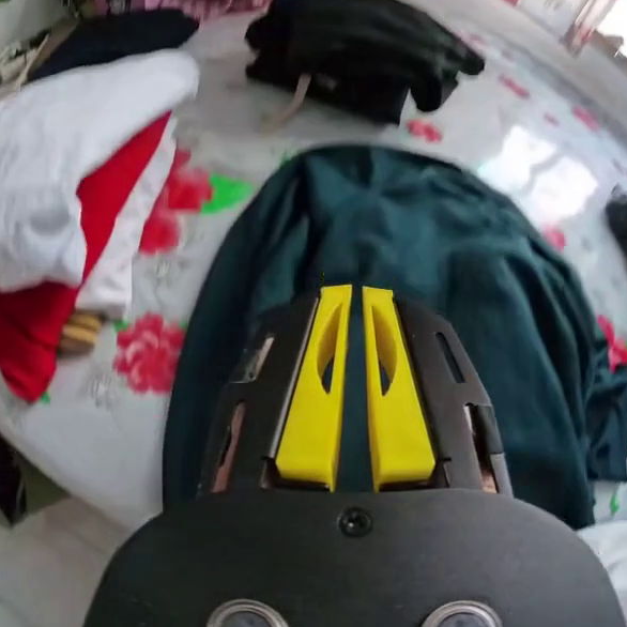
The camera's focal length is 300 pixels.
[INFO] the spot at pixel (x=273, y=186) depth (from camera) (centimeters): 37.6
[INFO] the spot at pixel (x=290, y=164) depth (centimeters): 39.4
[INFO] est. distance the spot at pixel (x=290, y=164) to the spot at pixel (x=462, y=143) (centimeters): 41.1
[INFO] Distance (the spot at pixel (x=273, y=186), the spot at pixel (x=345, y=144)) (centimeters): 15.0
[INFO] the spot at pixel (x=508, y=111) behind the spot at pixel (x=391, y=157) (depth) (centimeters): 24.0
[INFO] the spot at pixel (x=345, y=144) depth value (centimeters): 42.7
